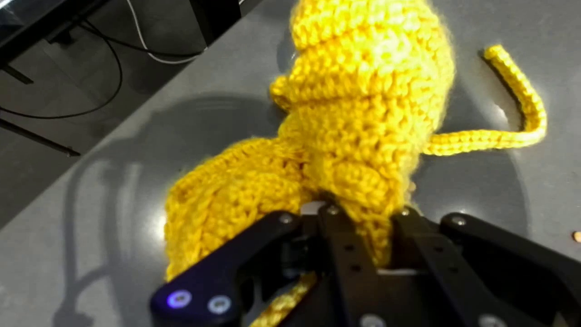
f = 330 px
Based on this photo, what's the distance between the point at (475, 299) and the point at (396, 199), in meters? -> 0.053
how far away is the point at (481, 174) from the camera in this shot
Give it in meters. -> 0.207
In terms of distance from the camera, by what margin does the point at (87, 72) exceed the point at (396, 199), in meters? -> 1.105
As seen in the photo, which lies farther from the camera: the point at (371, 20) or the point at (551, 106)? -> point at (551, 106)
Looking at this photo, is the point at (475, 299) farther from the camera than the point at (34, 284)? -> No.
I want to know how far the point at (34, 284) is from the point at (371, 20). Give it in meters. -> 0.227
